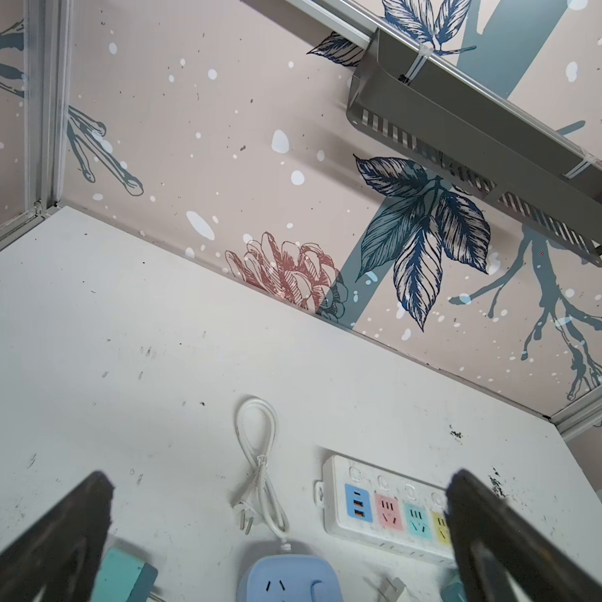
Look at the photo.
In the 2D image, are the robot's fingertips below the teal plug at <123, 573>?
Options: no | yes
no
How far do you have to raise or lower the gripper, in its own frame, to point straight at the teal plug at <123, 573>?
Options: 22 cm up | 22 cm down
22 cm down
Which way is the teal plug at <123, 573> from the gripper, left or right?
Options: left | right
left
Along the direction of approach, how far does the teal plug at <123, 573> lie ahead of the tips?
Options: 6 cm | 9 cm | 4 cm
9 cm
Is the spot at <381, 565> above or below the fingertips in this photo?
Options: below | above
below
